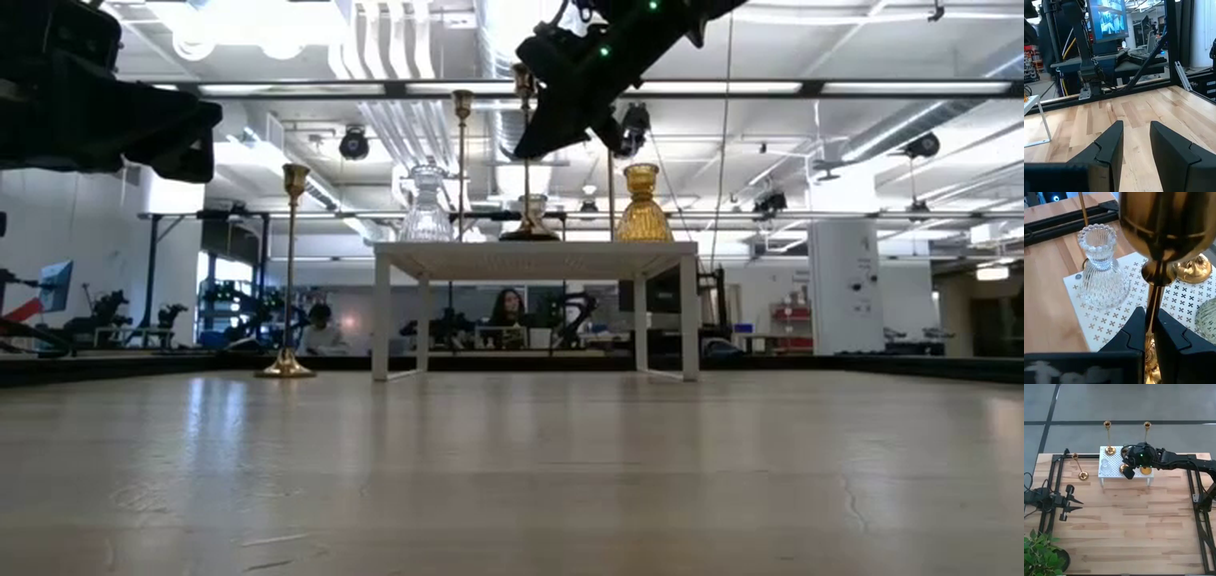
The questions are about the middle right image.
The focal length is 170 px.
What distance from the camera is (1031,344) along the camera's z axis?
342 millimetres

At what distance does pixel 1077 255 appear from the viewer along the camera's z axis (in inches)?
18.47

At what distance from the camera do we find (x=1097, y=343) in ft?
0.66

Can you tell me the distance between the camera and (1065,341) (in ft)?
1.12

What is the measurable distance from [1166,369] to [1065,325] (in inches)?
12.55

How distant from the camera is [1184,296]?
0.23 meters

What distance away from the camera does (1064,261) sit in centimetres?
45.8

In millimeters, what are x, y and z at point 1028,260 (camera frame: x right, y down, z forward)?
(-233, -71, 463)

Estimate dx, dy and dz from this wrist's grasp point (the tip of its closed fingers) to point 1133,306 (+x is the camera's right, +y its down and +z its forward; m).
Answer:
(-0.003, 0.006, 0.116)

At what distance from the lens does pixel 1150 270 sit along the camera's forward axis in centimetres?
7.9

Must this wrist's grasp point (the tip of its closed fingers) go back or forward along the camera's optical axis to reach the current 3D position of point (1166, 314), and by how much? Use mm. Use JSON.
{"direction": "back", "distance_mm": 17}

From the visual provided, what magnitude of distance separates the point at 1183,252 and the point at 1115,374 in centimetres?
5.3

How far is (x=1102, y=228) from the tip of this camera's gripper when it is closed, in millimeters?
112

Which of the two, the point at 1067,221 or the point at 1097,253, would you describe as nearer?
the point at 1097,253

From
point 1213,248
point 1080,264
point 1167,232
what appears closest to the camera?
point 1167,232

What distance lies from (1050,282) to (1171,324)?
39.2cm

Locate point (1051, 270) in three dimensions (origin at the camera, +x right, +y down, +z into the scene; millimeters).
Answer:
(-168, -43, 442)

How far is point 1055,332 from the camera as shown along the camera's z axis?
353 millimetres

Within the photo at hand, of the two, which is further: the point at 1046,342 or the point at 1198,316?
the point at 1046,342

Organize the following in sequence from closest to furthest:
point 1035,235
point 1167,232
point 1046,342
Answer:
point 1167,232
point 1046,342
point 1035,235

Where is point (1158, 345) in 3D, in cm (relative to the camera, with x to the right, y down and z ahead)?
(1.9, 2.9, 8.5)

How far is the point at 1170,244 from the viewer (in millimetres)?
65

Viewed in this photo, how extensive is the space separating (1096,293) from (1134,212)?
16.1 cm

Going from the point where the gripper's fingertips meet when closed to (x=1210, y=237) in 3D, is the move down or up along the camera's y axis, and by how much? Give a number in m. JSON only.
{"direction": "up", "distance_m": 0.039}
